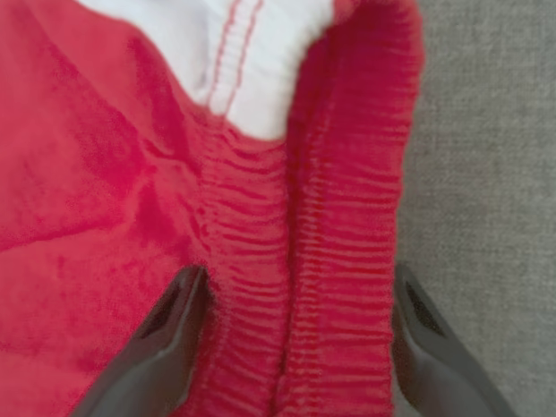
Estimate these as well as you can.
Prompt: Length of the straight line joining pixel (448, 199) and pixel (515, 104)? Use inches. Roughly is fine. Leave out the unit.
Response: 1

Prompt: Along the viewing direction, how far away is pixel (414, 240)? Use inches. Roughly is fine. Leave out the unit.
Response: 4

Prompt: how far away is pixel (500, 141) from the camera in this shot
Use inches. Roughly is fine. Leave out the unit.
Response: 3

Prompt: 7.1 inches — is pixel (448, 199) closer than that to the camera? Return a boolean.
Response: True

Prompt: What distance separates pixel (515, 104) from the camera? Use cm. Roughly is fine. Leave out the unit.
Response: 9

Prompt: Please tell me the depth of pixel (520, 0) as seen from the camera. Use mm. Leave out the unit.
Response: 88

